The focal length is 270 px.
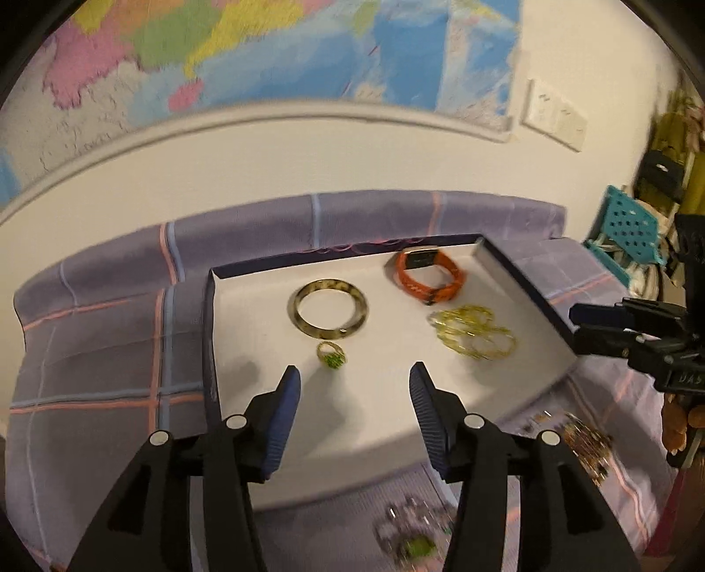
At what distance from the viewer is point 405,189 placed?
328 mm

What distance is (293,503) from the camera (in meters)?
0.101

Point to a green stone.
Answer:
[421, 547]

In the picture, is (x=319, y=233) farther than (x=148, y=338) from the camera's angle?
Yes

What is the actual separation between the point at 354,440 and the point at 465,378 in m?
0.098

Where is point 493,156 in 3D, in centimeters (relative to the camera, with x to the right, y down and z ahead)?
(21.7, -22.8, 33.2)

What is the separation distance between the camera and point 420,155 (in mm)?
300

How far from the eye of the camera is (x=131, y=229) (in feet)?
0.732

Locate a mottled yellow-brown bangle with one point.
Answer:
[328,315]

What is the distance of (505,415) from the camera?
0.467ft

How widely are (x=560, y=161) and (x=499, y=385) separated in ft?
1.678

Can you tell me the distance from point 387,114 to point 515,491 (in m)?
0.371

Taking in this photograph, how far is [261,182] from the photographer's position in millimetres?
260

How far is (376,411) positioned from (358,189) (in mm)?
253

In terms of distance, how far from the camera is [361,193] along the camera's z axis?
306 mm

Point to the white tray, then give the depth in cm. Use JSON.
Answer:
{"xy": [247, 335], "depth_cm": 19.9}

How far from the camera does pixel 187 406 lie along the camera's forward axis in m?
0.151

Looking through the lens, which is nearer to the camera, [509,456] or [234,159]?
[509,456]

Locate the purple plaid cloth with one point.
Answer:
(102, 352)

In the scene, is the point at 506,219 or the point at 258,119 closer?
the point at 258,119

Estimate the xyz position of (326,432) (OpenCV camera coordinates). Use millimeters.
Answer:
(-17, 81, 156)
